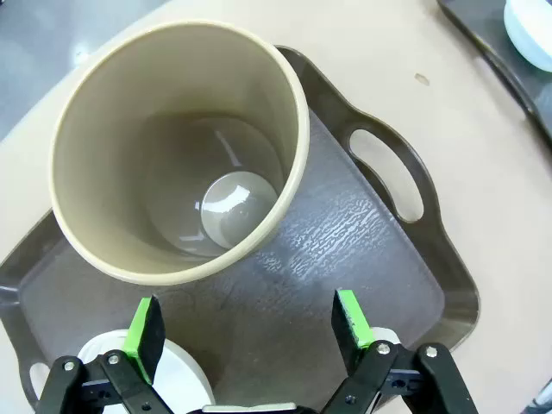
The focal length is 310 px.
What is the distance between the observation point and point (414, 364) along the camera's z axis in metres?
0.09

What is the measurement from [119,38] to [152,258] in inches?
11.69

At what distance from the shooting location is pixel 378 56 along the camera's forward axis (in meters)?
0.26

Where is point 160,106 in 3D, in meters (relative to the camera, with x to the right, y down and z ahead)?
(-0.050, -0.049, 0.133)

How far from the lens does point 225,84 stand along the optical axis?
0.13 m

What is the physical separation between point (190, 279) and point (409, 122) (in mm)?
244

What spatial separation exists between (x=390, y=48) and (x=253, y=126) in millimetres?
199

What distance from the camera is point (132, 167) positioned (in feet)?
0.46

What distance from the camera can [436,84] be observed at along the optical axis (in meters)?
0.25

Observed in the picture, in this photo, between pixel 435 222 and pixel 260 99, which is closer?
pixel 260 99

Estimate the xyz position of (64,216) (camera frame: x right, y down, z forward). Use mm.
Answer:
(-66, 1, 86)

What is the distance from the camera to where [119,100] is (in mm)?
112

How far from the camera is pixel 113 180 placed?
126mm

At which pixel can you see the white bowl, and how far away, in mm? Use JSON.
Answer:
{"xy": [173, 366], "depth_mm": 184}

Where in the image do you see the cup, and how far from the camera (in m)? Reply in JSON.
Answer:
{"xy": [177, 151], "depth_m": 0.173}

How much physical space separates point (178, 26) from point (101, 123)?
4.9 centimetres

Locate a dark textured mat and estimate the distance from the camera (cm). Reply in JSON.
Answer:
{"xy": [345, 250], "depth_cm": 23.7}

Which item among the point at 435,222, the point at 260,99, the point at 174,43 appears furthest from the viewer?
the point at 435,222

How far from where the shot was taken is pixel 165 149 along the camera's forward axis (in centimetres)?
16.1

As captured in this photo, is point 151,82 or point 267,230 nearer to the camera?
point 267,230
